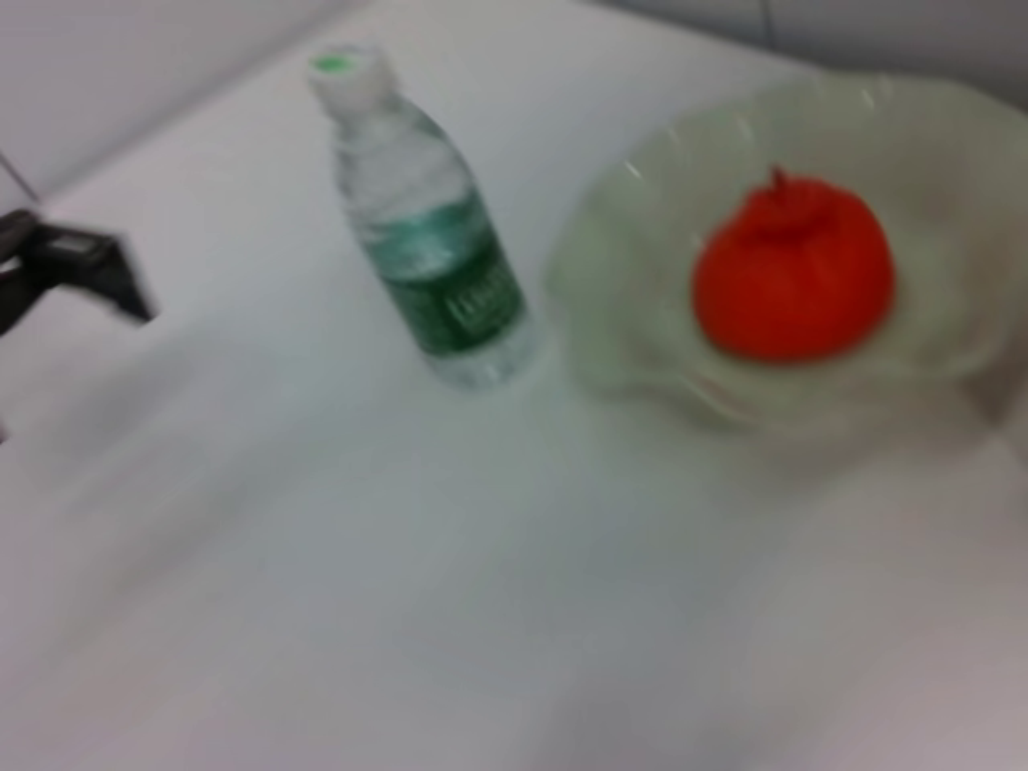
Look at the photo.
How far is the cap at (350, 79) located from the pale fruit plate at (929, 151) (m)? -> I'd say 0.270 m.
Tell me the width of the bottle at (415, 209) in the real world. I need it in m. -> It's about 0.058 m across.
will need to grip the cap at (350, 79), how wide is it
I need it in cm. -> Somewhere near 3.1 cm.
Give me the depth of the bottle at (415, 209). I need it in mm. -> Looks like 419 mm.
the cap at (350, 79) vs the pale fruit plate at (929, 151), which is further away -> Probably the pale fruit plate.
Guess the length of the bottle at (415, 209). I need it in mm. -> Around 178 mm, longest side.
